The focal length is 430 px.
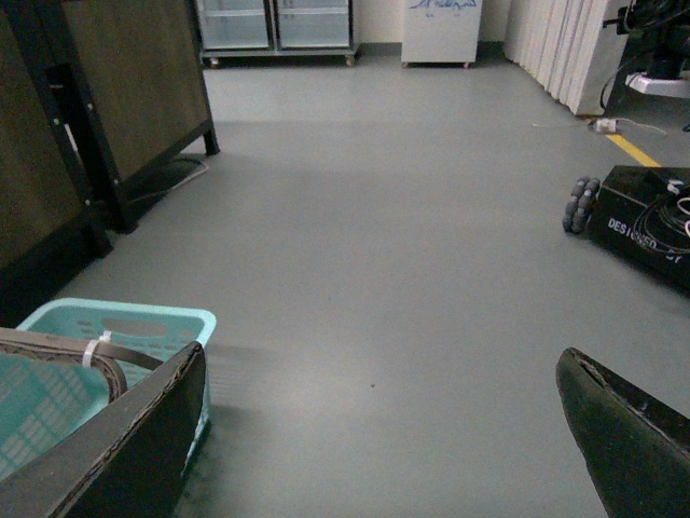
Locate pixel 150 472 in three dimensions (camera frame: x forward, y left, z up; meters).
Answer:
(0.076, 0.035, -0.037)

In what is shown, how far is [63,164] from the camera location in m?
0.974

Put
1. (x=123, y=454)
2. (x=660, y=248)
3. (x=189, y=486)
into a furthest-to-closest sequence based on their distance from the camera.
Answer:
(x=660, y=248) → (x=189, y=486) → (x=123, y=454)

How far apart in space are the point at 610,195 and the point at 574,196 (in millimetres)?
120

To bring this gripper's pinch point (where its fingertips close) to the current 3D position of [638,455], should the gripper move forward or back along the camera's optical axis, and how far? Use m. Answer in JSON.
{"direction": "back", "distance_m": 0.025}

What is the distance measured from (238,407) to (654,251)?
0.932 meters

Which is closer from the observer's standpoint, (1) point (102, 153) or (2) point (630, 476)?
(2) point (630, 476)

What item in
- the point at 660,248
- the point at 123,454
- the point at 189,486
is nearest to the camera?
the point at 123,454

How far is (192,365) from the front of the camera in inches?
3.60

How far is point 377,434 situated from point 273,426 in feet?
0.556

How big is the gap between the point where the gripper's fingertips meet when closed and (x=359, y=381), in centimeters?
69.5

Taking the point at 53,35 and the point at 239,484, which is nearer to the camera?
the point at 239,484

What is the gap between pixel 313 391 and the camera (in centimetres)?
75.3

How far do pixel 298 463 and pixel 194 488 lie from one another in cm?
15.0

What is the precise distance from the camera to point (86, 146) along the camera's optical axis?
105.9cm

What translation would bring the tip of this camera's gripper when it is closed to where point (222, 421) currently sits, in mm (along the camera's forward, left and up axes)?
(605, 210, -237)

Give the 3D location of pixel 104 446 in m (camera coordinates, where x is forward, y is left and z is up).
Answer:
(0.067, 0.038, -0.028)

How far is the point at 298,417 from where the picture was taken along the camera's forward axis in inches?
27.92

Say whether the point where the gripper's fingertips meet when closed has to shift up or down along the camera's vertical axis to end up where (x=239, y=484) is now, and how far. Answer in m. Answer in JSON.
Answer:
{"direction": "down", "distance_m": 0.298}

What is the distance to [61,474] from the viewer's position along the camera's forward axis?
6.1 centimetres

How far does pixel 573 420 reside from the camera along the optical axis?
0.093 m

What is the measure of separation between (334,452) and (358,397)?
0.109 m

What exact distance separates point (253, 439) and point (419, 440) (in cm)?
26.2

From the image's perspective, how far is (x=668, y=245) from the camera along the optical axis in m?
0.910

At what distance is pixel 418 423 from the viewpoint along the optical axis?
696mm

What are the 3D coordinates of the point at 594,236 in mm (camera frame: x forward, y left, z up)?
(1081, -632, 69)

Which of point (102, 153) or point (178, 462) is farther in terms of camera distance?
point (102, 153)
